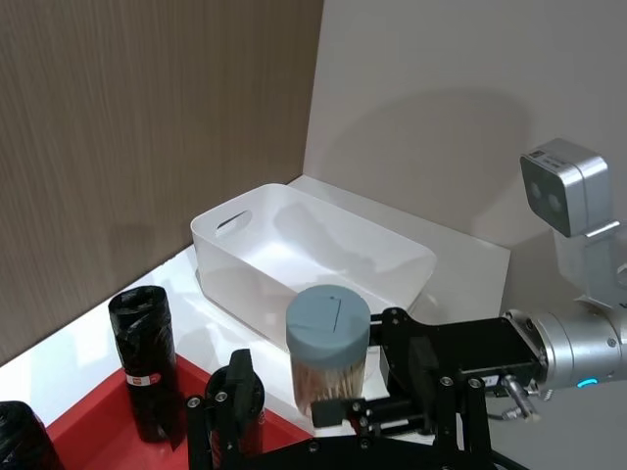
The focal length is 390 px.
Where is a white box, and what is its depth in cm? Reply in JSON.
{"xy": [275, 242], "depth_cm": 66.9}
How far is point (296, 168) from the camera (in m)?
0.883
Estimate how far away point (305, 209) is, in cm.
61.6
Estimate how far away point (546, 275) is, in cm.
72.9
